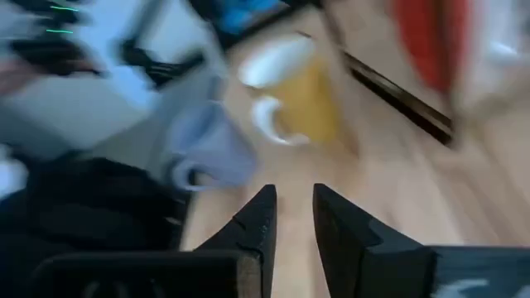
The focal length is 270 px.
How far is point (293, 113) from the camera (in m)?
0.310
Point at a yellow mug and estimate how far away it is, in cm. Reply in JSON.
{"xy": [295, 110], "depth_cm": 30.5}
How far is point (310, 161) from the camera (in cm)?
35.0
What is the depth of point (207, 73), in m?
0.735
